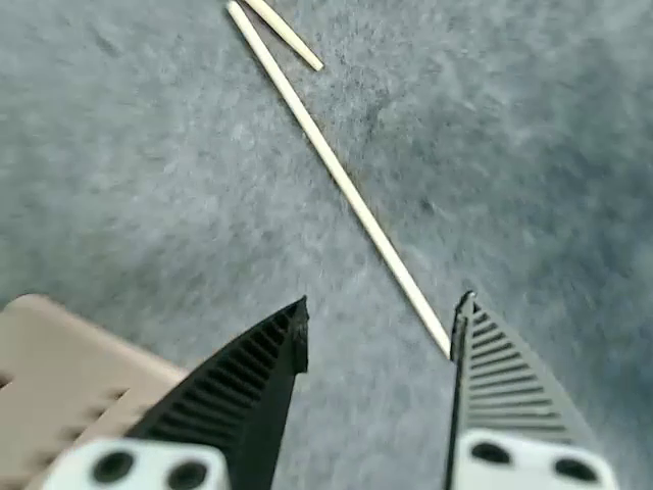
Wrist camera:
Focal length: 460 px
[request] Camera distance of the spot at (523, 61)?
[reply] 18.5 cm
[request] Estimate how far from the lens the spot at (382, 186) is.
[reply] 20.3 cm
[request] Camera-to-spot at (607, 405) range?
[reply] 21.2 cm
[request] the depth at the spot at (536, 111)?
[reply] 18.7 cm
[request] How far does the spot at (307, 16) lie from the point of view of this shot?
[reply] 19.4 cm
